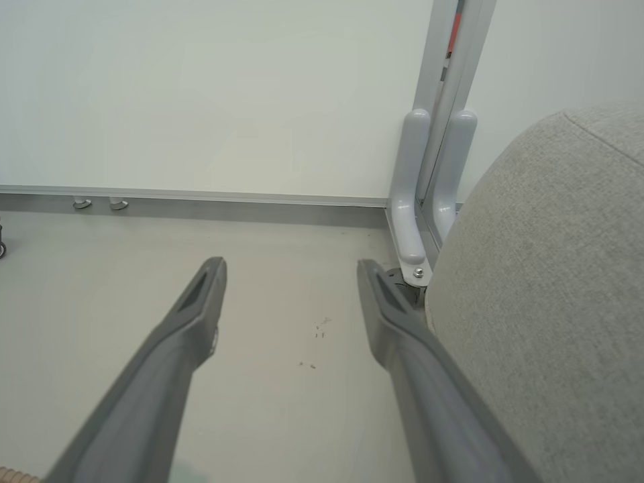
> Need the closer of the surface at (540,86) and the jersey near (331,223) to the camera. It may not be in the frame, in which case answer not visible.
not visible
